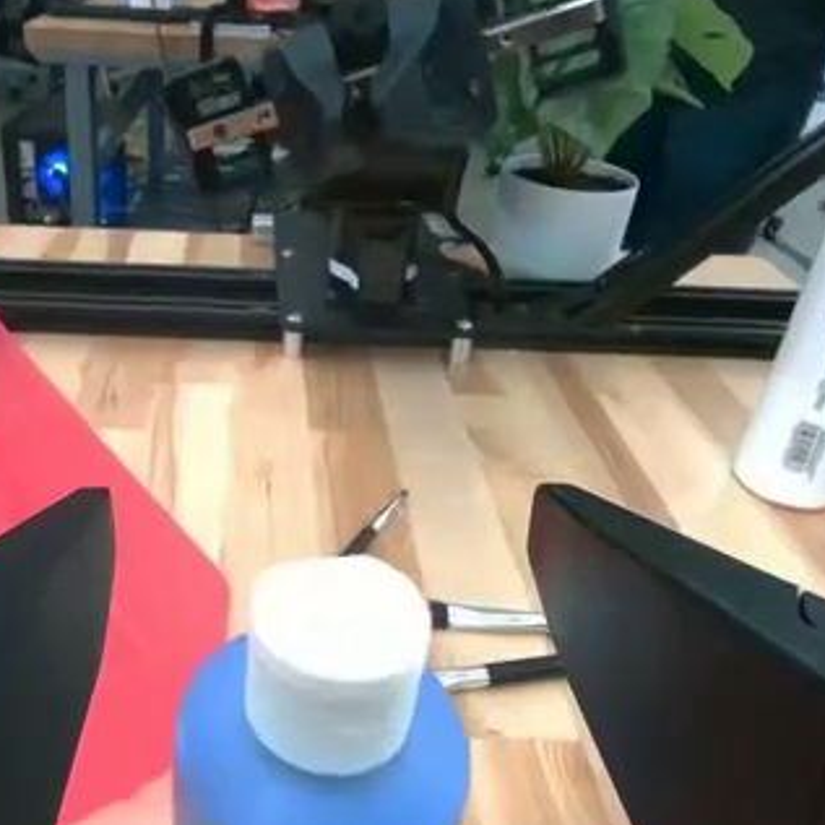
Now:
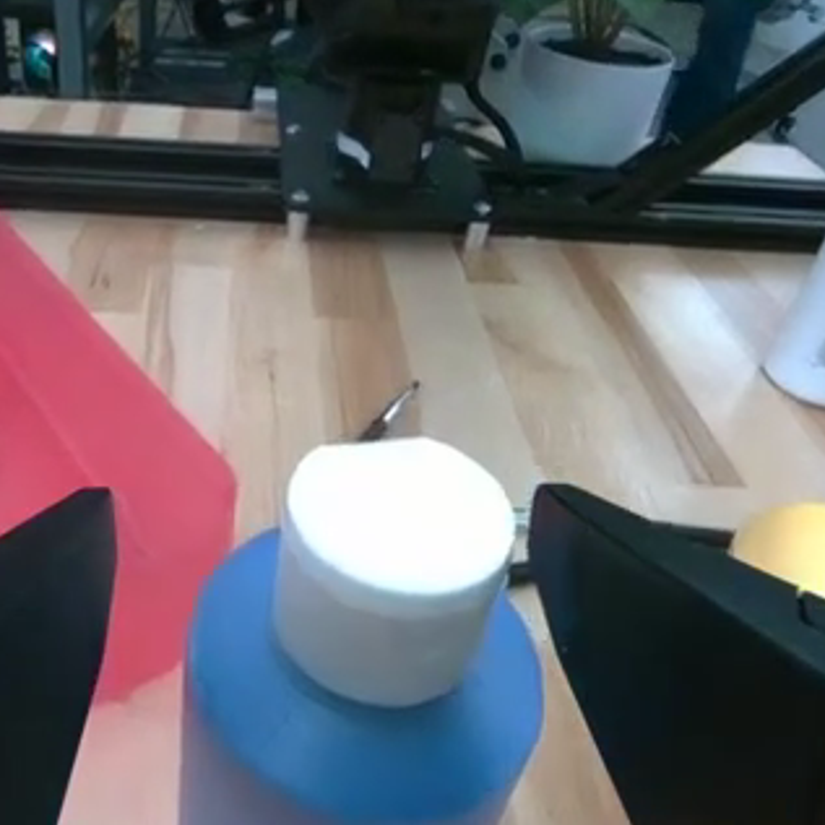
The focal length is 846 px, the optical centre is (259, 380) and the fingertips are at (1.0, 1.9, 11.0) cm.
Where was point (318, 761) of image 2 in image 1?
[283, 821]
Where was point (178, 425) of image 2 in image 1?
[177, 535]
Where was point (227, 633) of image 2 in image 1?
[208, 719]
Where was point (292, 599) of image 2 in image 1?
[259, 688]
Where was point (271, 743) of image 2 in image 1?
[245, 808]
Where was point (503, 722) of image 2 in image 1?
[434, 784]
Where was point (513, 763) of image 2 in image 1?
[447, 820]
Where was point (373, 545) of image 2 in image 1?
[320, 643]
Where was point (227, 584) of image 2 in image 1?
[208, 679]
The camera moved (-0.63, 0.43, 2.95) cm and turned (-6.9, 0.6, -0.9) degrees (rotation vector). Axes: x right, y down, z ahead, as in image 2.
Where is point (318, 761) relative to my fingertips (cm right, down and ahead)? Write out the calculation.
Match in image 1: (283, 821)
Lens distortion: small
Without the rotation = (283, 821) rotated by (6.9, -0.6, 0.9) degrees = (267, 699)
Shift in y = 699 - 761 = -62 px
Pixels from centre = 699 - 380 = 319 px
Depth = (focal length * move down - pixels from centre * move ahead) / shift = (846 * 0.43 - 319 * 2.95) / (-62) = (363.78 - 941.05) / (-62) = -577.27 / (-62) = 9.3 cm
Right of the camera = (x - centre x) * depth / focal length = (318 - 259) * 9.3 / 846 = 0.6 cm
Down from the camera = (y - centre y) * depth / focal length = (761 - 380) * 9.3 / 846 = 4.2 cm
From the fingertips = (right, down, depth) - fingertips = (0.6, 4.2, 9.3) - (1.0, 1.9, 11.0) = (-0.4, 2.3, -1.7) cm
Would closing now pinch that exact spot? maybe
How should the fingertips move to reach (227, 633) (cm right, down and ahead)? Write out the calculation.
Match in image 1: (208, 719)
Lens distortion: small
Without the rotation = (208, 719) rotated by (6.9, -0.6, 0.9) degrees = (197, 605)
Shift in x = 197 - 227 = -30 px
Pixels from centre = 197 - 259 = -62 px
Depth = (focal length * move right - pixels from centre * move ahead) / shift = (846 * (-0.63) - (-62) * 2.95) / (-30) = (-532.98 - (-182.9)) / (-30) = -350.08 / (-30) = 11.7 cm
Right of the camera = (x - centre x) * depth / focal length = (227 - 259) * 11.7 / 846 = -0.4 cm
Down from the camera = (y - centre y) * depth / focal length = (633 - 380) * 11.7 / 846 = 3.5 cm
From the fingertips = (right, down, depth) - fingertips = (-0.4, 3.5, 11.7) - (1.0, 1.9, 11.0) = (-1.4, 1.6, 0.7) cm
Would closing now pinch that exact spot? maybe
